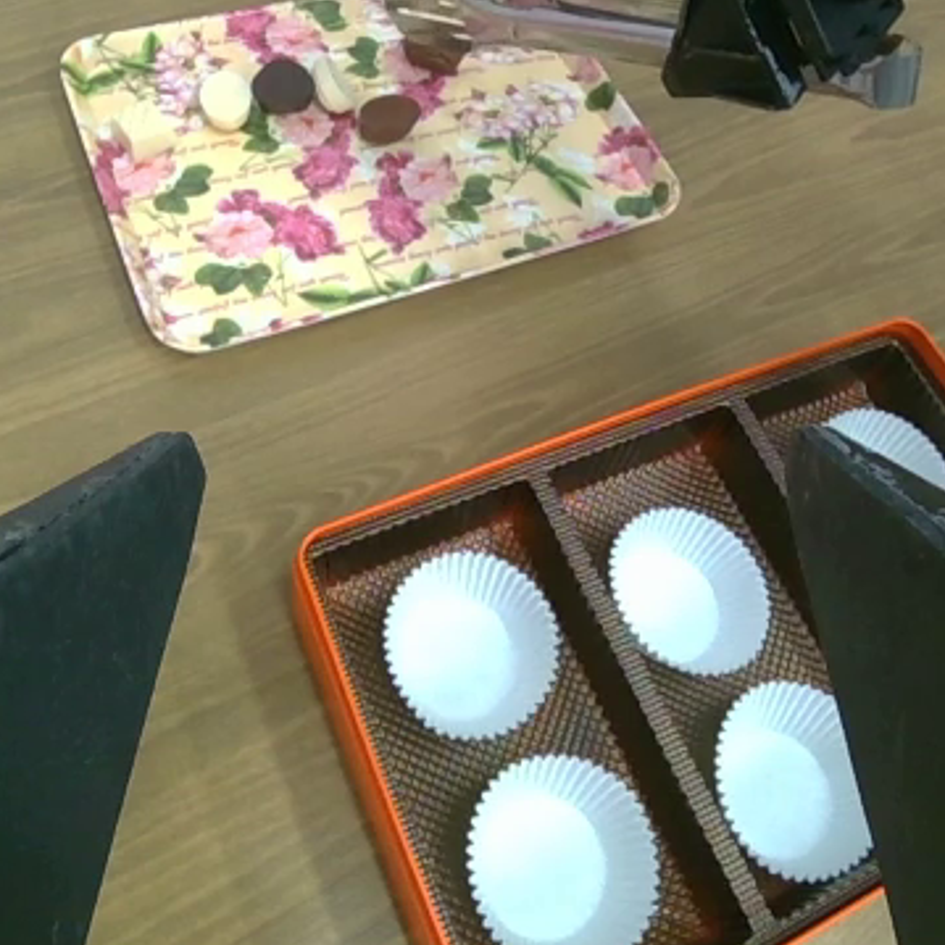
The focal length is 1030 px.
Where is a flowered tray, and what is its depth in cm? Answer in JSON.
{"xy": [272, 227], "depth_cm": 52.3}
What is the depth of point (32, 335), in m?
0.47
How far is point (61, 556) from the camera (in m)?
0.10
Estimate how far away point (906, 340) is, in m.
0.50
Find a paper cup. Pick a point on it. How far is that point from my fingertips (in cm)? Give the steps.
Where the fingertips would meet: at (488, 457), depth ≈ 14.9 cm
Paper cup: at (564, 880), depth ≈ 36.9 cm
Forward = object depth - fingertip depth = 36.9 - 14.9 = 22.0 cm
Right of the fingertips ≈ 2.5 cm
Down from the fingertips ≈ 18.0 cm
Total distance = √(forward² + right² + down²) = √(22.0² + 2.5² + 18.0²) = 28.5 cm
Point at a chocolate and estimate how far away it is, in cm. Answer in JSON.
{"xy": [285, 88], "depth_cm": 55.5}
